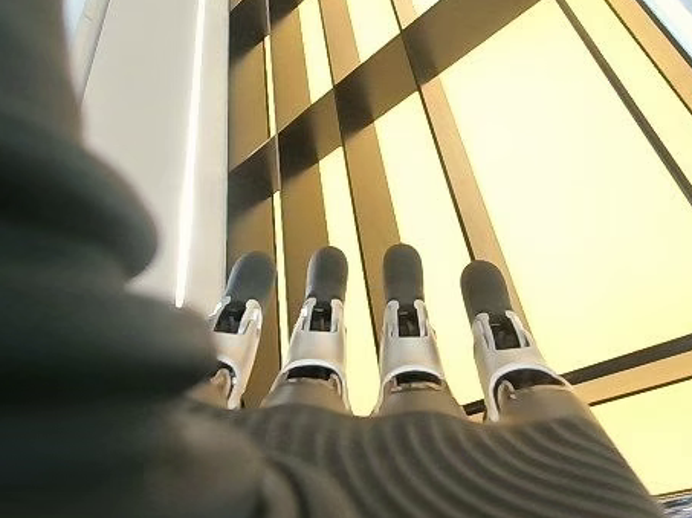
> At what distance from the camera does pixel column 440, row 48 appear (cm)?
75 cm
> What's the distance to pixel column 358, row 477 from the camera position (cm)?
6 cm
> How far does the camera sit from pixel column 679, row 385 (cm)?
40 cm
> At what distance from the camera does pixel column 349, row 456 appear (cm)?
6 cm
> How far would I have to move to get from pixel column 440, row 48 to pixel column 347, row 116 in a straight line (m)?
0.20 m
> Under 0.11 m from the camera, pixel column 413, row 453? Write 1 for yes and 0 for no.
1
